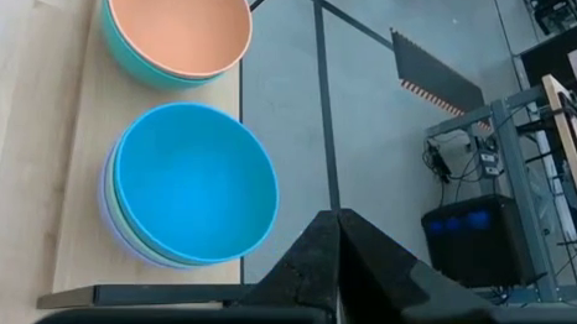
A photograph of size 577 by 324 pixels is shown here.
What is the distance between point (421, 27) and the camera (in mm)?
3189

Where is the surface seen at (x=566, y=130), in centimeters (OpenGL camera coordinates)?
(149.8, 17.0, -212.1)

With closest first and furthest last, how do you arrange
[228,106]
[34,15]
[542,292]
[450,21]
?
[34,15]
[228,106]
[542,292]
[450,21]

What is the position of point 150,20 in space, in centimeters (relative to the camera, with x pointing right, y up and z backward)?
(-15.5, 16.0, -45.1)

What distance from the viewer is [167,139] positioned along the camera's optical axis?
38.2 centimetres

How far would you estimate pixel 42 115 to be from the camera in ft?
1.386

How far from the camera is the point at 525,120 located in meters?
2.642

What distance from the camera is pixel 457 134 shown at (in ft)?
9.376

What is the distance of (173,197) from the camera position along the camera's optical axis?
15.90 inches

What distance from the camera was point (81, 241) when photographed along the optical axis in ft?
1.256

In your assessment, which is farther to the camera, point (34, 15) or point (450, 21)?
point (450, 21)

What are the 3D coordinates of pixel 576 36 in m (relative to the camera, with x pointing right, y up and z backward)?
(3.037, 1.325, -4.138)

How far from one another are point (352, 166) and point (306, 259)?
2.042 m

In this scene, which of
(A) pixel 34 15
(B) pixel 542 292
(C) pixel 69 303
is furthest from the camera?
(B) pixel 542 292

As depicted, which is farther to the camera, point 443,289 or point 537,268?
point 537,268

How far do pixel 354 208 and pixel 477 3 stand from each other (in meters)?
3.510

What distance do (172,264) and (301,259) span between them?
0.915 feet

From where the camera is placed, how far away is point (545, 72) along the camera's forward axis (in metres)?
4.308

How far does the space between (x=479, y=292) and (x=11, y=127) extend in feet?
7.520

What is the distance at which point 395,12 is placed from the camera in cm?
296.5

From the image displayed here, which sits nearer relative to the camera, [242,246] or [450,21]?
[242,246]

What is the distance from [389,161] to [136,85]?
6.652 feet

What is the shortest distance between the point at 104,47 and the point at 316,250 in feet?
1.465
